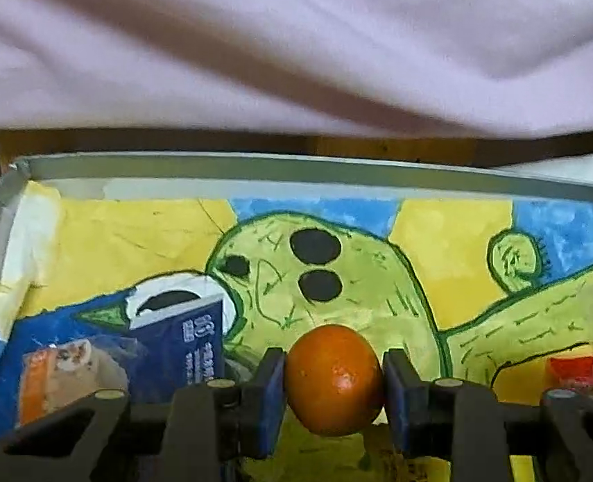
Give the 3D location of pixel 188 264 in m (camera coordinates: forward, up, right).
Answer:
(0.247, -0.012, -0.053)

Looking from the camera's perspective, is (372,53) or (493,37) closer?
(372,53)

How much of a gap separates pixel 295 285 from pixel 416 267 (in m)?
0.063

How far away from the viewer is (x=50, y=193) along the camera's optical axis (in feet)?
0.836

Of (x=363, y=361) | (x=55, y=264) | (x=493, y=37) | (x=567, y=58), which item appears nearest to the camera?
(x=363, y=361)

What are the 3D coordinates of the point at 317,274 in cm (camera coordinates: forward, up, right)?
(24.8, -1.6, 1.0)

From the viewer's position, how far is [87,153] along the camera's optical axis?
25.1 cm

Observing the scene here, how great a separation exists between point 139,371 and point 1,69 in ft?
0.508

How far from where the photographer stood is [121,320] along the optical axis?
0.224m

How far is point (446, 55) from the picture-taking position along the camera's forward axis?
269 millimetres

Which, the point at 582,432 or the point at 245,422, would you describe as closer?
the point at 582,432

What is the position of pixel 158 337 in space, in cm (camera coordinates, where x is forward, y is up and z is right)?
(20.8, -4.0, -5.8)

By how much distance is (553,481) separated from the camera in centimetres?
7.3

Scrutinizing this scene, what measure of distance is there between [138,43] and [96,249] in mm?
103

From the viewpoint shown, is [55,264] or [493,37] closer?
[55,264]

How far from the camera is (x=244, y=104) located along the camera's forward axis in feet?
0.834

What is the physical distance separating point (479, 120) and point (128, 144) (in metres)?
0.201

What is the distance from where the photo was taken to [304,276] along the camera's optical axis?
24.8cm

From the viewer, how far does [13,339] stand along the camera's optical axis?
20.6 cm

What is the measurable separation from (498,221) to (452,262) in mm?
43

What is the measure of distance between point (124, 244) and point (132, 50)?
96mm

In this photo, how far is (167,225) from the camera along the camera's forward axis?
0.855 feet

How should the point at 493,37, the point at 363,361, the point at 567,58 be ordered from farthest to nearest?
the point at 567,58 > the point at 493,37 > the point at 363,361
